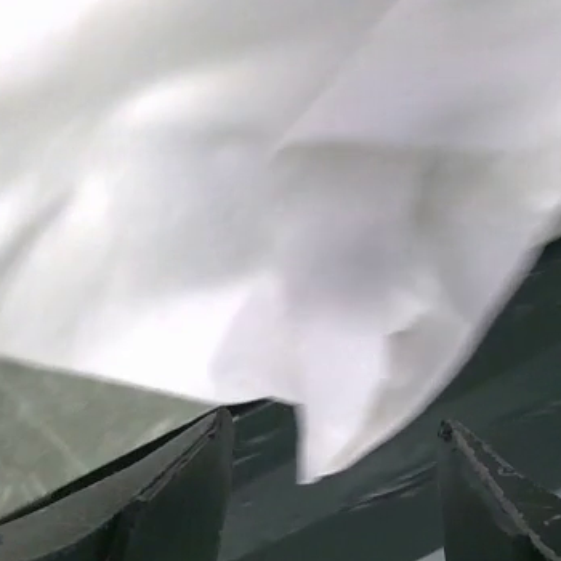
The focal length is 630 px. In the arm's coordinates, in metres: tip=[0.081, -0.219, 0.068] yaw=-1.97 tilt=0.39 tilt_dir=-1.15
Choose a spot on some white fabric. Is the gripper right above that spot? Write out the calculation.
White fabric: pixel (223, 185)
Spot straight below the gripper: (289, 303)
Gap right in the image: about -0.016 m
Gap up in the image: about 0.041 m
Image right, in the arm's axes = (cos(yaw), sin(yaw)) = (cos(-1.97), sin(-1.97)) = (-0.389, -0.921)
Image up, in the arm's axes = (-sin(yaw), cos(yaw)) = (0.921, -0.389)
Move = gap right * image right + gap up * image up = -0.016 * (-0.389, -0.921) + 0.041 * (0.921, -0.389) = (0.044, -0.001) m
Target = tip + move = (0.081, -0.219) + (0.044, -0.001) = (0.125, -0.220) m
Distance to move = sqrt(0.044^2 + (-0.001)^2) = 0.044 m
Lined up (within 0.02 m)? 0.044 >= 0.02, so no
